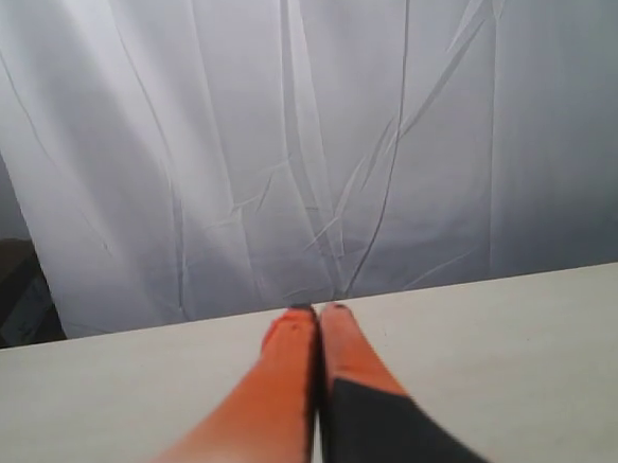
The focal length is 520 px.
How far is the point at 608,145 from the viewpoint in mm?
818

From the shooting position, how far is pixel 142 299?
83.7cm

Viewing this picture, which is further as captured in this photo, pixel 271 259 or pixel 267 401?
pixel 271 259

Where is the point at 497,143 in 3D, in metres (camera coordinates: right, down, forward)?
(0.294, -0.137, 0.805)

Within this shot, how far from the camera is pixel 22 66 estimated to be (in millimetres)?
671

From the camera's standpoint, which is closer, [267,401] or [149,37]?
[267,401]

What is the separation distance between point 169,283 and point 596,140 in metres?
0.708

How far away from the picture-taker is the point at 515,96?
77.5cm

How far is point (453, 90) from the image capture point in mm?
765

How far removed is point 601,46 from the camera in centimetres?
75.2

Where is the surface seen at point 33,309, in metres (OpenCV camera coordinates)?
(-0.479, 0.135, 0.932)

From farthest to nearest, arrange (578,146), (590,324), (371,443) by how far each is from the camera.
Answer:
(578,146)
(590,324)
(371,443)

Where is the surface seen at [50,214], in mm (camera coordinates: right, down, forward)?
(-370, -25, 758)

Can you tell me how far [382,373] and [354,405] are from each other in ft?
0.039

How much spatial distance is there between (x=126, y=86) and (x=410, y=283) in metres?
0.546

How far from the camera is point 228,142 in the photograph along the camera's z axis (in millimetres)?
759

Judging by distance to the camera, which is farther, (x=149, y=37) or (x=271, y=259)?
(x=271, y=259)

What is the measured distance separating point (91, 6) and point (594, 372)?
735 millimetres

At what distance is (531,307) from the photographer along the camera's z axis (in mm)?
702

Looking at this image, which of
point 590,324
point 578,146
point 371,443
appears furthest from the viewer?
point 578,146

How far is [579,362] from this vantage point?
0.602m

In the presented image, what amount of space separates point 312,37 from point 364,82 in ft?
0.324

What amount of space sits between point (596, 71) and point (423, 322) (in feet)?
1.506
